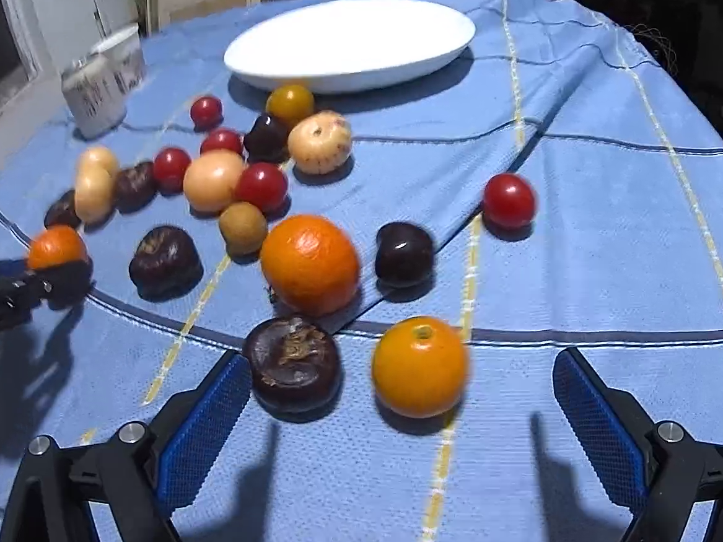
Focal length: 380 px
Input: Is the small orange fruit located at (420, 366) small enough across to fit a 7 centimeters opening? Yes or no?
Output: Yes
Input: closest to cam between the white oval plate located at (352, 38) and the dark brown fruit located at (294, 363)?
Output: dark brown fruit
Input: depth of the small orange fruit located at (420, 366)
In cm, please. Round it. Digits only.
Output: 12
